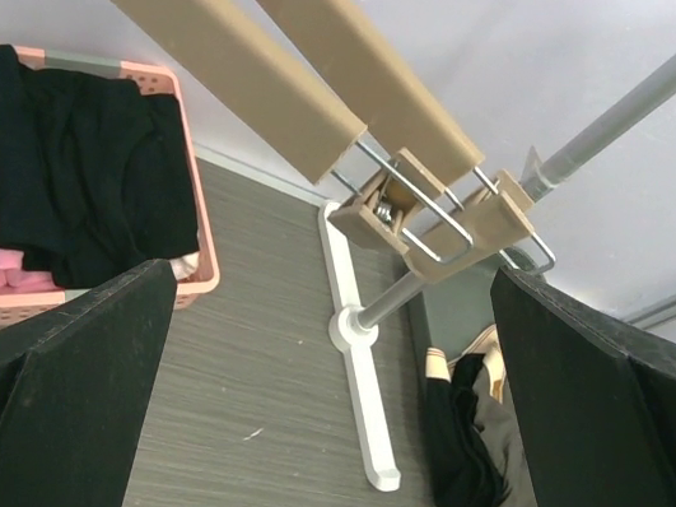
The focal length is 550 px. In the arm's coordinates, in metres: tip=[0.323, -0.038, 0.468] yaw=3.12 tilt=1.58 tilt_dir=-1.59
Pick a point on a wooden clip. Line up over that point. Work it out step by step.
Wooden clip: at (492, 218)
Spot straight below the gripper: below the image
Gap right in the image ≈ 0.072 m
Gap up in the image ≈ 0.052 m
Image right, in the arm's axes = (cos(yaw), sin(yaw)) = (cos(3.12), sin(3.12)) = (-1.000, 0.022)
Image up, in the arm's axes = (-sin(yaw), cos(yaw)) = (-0.022, -1.000)
Move = gap right × image right + gap up × image up = 0.072 × (-1.000, 0.022) + 0.052 × (-0.022, -1.000) = (-0.073, -0.050) m
New position = tip + move = (0.323, -0.038) + (-0.073, -0.050) = (0.250, -0.088) m
Distance to move = √((-0.073)² + (-0.050)²) = 0.088 m
Lined up already (within 0.02 m)? 0.088 ≥ 0.02, so no
